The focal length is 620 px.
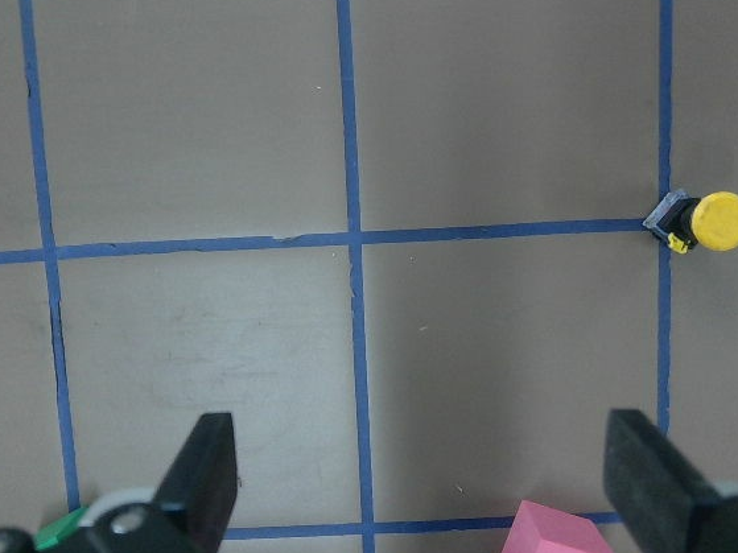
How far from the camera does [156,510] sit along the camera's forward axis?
10.6cm

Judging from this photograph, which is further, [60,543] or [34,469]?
[34,469]

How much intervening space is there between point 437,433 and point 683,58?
343mm

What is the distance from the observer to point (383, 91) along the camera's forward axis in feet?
1.53

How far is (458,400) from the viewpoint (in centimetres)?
49.1

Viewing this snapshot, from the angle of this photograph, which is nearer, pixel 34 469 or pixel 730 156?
pixel 730 156

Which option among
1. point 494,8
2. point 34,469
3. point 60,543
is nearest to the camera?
point 60,543

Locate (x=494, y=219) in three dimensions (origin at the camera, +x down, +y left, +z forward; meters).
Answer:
(-0.044, -0.097, 0.475)

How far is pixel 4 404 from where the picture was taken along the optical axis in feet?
1.63

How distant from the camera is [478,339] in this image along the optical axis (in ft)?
1.59

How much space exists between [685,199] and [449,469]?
27.2cm

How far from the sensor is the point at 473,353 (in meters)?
0.49

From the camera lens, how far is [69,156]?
475 mm

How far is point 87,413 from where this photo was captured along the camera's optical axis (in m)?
0.50

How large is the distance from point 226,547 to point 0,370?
0.756 feet

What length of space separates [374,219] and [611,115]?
19.6cm

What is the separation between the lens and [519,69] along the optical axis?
46.2cm

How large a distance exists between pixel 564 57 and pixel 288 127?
0.21 metres

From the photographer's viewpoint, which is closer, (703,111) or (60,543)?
(60,543)

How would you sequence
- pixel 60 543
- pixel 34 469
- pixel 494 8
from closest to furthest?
pixel 60 543 < pixel 494 8 < pixel 34 469

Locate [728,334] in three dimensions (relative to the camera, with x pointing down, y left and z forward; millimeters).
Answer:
(46, -282, 481)

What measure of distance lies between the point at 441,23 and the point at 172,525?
1.422 ft

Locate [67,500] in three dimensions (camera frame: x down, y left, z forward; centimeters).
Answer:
(18.3, 24.5, 50.5)
